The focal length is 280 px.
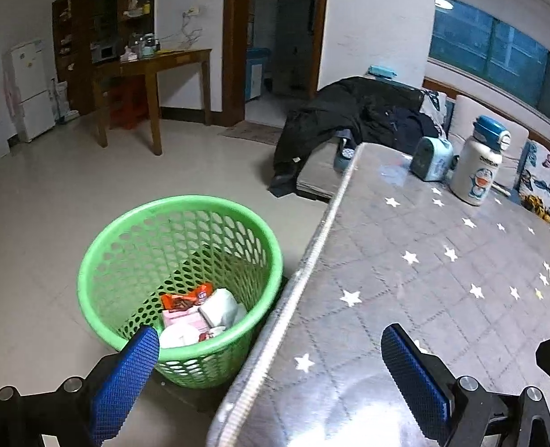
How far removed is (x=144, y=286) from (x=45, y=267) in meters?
1.14

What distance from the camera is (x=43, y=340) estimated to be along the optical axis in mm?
753

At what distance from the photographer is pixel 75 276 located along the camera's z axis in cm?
103.3

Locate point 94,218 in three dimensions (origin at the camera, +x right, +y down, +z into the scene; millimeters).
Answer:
(-1050, -54, 1363)

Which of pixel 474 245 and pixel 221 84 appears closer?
pixel 474 245

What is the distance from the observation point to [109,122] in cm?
264.4

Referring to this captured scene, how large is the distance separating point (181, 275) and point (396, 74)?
1.97 metres

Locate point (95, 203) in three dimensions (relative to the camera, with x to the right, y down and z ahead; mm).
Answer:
(-1125, -154, 1474)

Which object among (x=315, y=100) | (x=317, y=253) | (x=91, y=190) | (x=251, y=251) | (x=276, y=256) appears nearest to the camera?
(x=317, y=253)

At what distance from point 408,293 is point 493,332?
0.13 meters

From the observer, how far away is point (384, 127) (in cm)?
137.6

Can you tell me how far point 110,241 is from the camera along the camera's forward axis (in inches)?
13.78

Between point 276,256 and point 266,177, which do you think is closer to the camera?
point 276,256

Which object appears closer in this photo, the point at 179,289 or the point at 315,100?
the point at 179,289

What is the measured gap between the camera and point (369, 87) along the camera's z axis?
1500mm

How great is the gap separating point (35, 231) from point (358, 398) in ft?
6.17

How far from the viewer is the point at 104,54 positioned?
313.4 centimetres

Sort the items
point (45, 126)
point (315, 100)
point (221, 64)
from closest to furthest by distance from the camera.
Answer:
1. point (315, 100)
2. point (221, 64)
3. point (45, 126)

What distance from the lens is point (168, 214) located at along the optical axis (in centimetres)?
42.0

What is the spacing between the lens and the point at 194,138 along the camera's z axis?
7.302 feet

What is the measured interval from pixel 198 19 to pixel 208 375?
2.65m

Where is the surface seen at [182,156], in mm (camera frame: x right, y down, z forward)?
(-689, -514, 1958)

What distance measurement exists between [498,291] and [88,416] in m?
0.43
